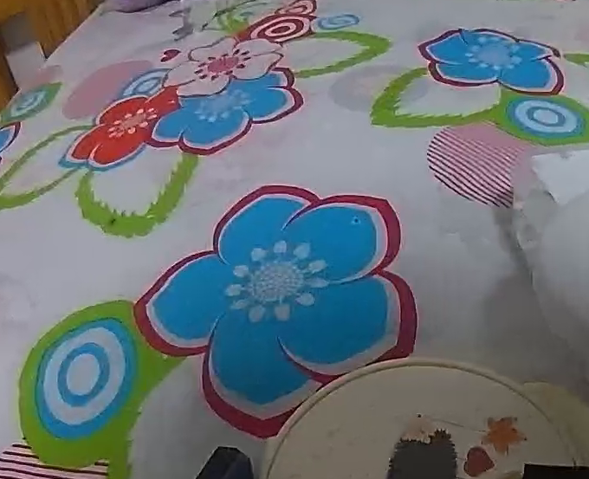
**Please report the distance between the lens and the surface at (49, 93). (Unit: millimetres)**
Its depth is about 328 mm.

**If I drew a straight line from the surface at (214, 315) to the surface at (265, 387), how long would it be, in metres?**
About 0.031 m, straight-line.

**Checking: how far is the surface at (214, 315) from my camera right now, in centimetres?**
Maybe 15.9 cm.

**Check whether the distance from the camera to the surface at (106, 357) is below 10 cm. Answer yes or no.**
No.

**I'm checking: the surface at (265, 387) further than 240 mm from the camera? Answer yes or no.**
No.

